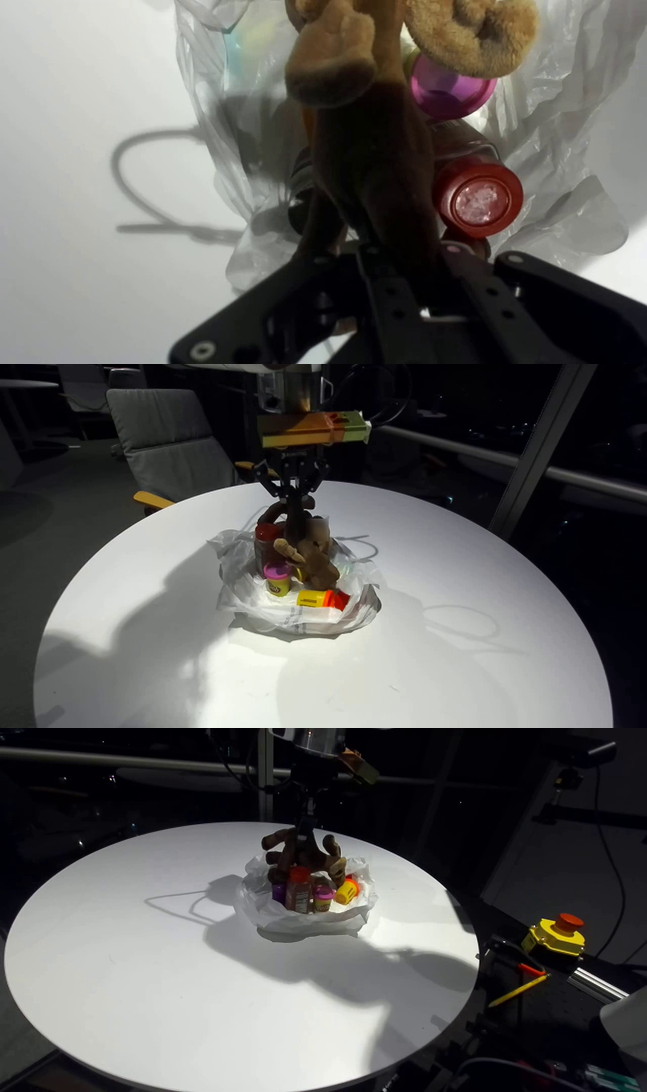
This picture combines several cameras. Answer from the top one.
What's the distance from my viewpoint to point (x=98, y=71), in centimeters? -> Estimated at 29.6 centimeters.
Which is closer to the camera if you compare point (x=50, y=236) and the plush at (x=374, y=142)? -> the plush at (x=374, y=142)
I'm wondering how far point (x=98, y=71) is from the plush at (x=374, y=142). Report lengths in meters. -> Somewhere around 0.264 meters.
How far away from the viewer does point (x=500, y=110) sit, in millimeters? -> It's 263 millimeters away.
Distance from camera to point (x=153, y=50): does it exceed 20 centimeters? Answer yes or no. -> Yes
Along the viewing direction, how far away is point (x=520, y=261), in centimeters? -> 11.9 centimeters.
